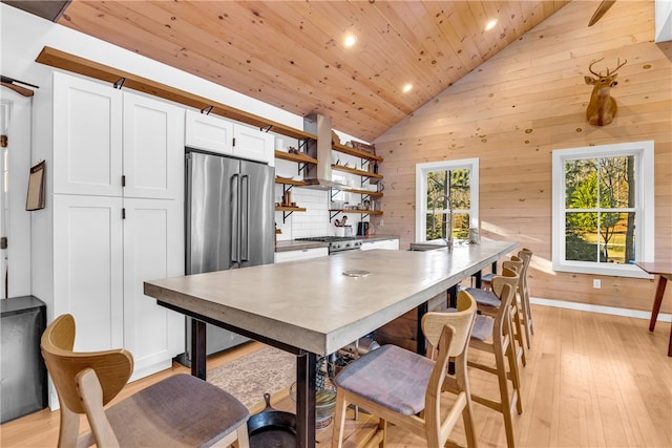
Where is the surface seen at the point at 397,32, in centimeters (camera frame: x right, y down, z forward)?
(70, -219, 360)

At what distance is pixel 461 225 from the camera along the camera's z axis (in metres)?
5.21

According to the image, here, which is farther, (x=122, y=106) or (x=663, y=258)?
(x=663, y=258)

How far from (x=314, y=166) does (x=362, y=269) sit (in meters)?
2.77

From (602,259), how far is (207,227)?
4874 mm

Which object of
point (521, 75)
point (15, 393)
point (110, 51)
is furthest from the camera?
point (521, 75)

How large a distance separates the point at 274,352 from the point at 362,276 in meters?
1.76

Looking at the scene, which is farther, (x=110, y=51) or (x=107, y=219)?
(x=110, y=51)

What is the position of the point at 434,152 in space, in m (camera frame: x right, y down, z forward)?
(1.63, -1.19, 5.24)

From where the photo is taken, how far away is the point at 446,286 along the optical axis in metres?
1.47

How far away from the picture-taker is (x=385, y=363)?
4.15 feet

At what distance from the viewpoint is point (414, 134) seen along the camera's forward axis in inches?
214

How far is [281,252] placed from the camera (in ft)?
11.0

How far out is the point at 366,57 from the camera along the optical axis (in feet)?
12.4

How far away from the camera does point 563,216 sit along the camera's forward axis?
4312mm

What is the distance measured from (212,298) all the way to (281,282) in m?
0.35

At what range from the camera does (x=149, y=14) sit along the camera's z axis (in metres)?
2.43

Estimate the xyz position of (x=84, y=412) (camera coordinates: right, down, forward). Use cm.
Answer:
(-51, 38, 64)

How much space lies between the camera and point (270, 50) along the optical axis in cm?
317

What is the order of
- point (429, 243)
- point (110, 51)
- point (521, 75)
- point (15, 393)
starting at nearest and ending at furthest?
point (15, 393)
point (110, 51)
point (429, 243)
point (521, 75)

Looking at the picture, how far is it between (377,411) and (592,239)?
461 centimetres

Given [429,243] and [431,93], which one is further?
[431,93]

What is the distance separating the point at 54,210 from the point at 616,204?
580cm
